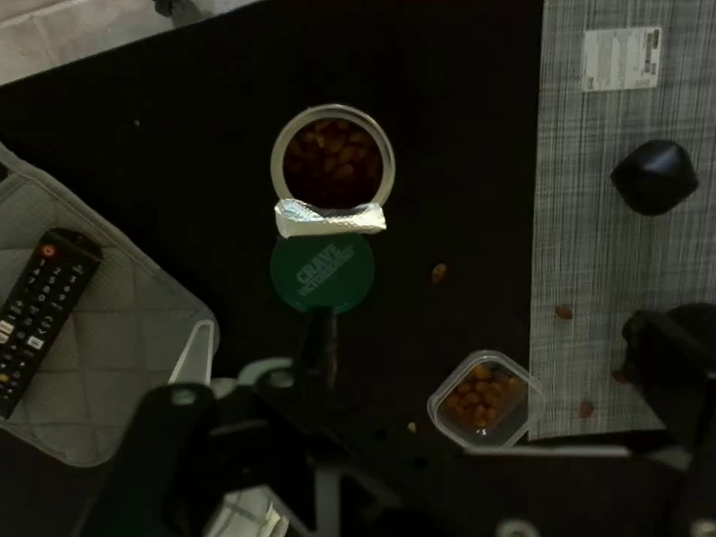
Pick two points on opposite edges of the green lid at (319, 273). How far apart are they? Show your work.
Actual size ≈ 8.7 cm
Edge pixels: (271, 273), (374, 273)
Size in the image = 374 - 271 = 103 px
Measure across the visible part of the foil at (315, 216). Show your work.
Actual size ≈ 7.4 cm
Edge pixels: (276, 218), (383, 213)
Size in the image = √((383 - 276)² + (218 - 213)²) = 107 px
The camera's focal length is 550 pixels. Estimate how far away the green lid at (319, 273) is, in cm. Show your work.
Distance from the camera = focal length × actual size / size in the image = 550 × 8.7 / 103 = 46.5 cm
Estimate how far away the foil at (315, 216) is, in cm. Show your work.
Distance from the camera = focal length × actual size / size in the image = 550 × 7.4 / 107 = 38.0 cm
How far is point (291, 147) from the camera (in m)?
0.38
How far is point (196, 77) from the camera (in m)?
0.41
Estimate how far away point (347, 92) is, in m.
0.42
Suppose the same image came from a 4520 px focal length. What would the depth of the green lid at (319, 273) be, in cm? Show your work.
Distance from the camera = focal length × actual size / size in the image = 4520 × 8.7 / 103 = 381.8 cm
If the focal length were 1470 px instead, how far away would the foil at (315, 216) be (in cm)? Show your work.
Distance from the camera = focal length × actual size / size in the image = 1470 × 7.4 / 107 = 101.7 cm
